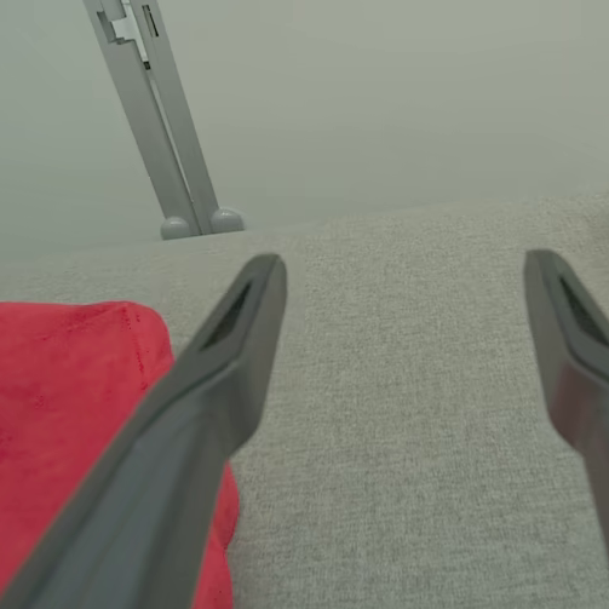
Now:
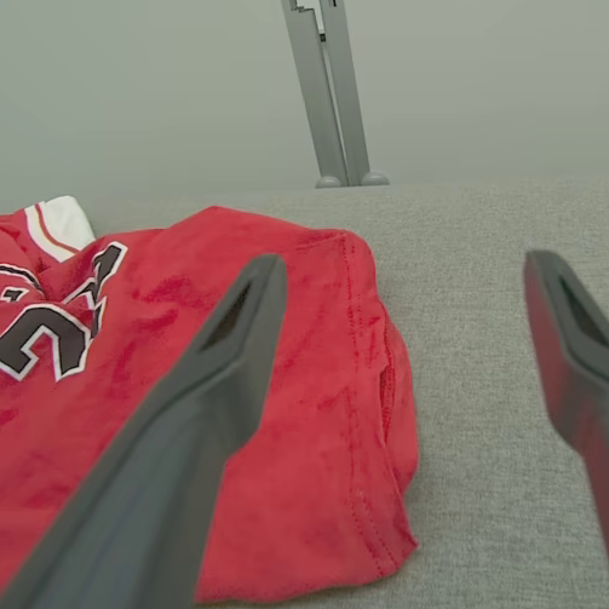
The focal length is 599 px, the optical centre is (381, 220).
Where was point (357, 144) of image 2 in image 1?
[201, 180]
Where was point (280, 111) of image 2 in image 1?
[109, 152]
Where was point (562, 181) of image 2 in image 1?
[394, 217]
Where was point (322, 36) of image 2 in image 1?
[146, 64]
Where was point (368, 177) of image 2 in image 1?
[217, 215]
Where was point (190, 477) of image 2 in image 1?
on the gripper
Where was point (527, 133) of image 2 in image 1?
[377, 157]
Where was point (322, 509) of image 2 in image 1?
out of view
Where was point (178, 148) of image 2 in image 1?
out of view
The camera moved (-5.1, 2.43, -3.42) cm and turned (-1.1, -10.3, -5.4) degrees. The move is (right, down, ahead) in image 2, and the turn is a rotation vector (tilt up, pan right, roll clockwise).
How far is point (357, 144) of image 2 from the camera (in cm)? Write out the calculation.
Match in image 1: (201, 180)
Lens distortion: small
With the camera's turn undone = (201, 180) rotated by (1.1, 10.3, 5.4) degrees = (318, 159)
Shift in x = 318 - 357 = -39 px
Pixels from centre = 318 - 381 = -63 px
Depth = (focal length * move right - pixels from centre * move ahead) / shift = (599 * (-5.1) - (-63) * (-3.42)) / (-39) = (-3054.9 - 215.46) / (-39) = -3270.36 / (-39) = 83.9 cm
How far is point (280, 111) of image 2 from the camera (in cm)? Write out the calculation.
Match in image 1: (109, 152)
Lens distortion: small
With the camera's turn undone = (109, 152) rotated by (1.1, 10.3, 5.4) degrees = (237, 126)
Shift in x = 237 - 280 = -43 px
Pixels from centre = 237 - 381 = -144 px
Depth = (focal length * move right - pixels from centre * move ahead) / shift = (599 * (-5.1) - (-144) * (-3.42)) / (-43) = (-3054.9 - 492.48) / (-43) = -3547.38 / (-43) = 82.5 cm
